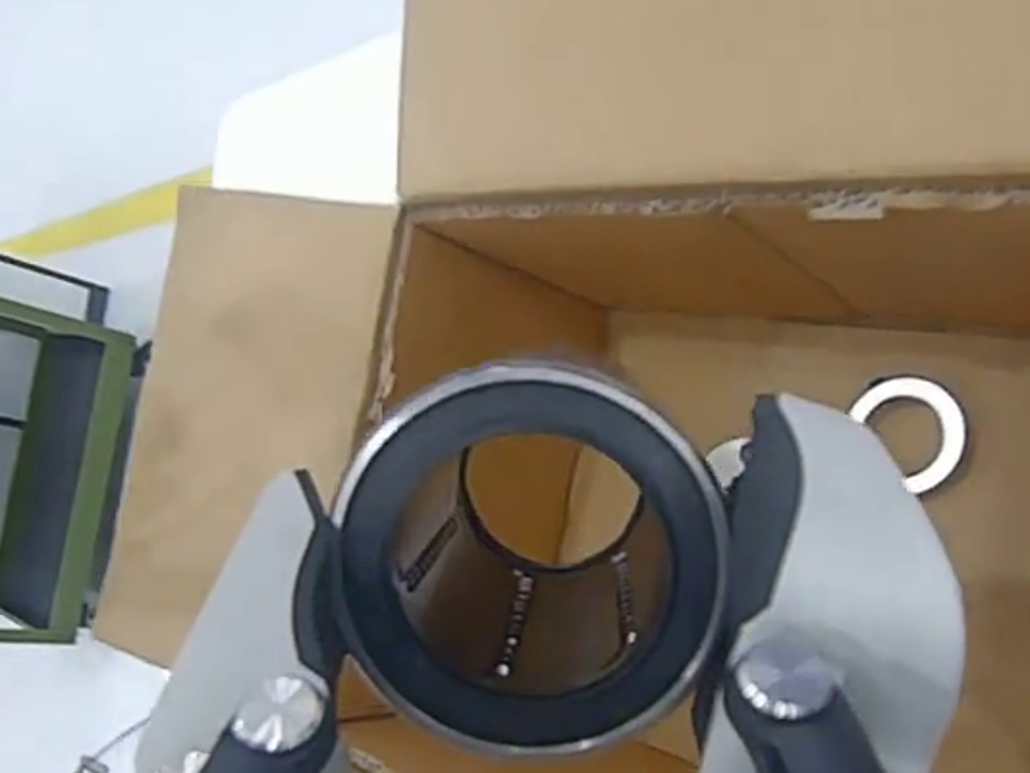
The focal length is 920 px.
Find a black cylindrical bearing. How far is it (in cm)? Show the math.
Position in the image: (510, 652)
Edge pixels: (529, 363), (529, 754)
Span in pixels = 754 - 363 = 391 px
Actual span ≈ 4.9 cm
Depth = focal length × actual span / span in pixels = 920 × 4.9 / 391 = 11.5 cm
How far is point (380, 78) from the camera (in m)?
0.641
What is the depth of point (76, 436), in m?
1.855
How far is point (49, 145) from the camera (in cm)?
252.6
